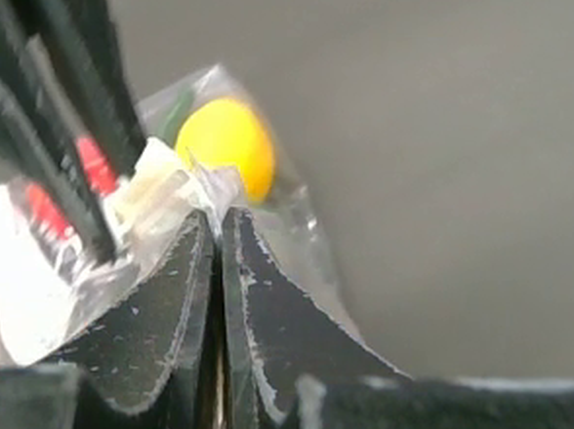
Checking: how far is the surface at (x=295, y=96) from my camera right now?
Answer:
565 millimeters from the camera.
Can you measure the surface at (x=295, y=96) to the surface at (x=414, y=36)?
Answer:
Roughly 105 millimeters.
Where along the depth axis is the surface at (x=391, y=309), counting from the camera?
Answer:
464 millimeters.
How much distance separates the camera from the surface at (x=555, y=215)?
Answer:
Maybe 483 millimeters.
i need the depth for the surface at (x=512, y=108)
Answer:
The surface at (x=512, y=108) sits about 531 millimeters away.
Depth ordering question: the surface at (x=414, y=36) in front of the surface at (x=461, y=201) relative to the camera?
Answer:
Nope.
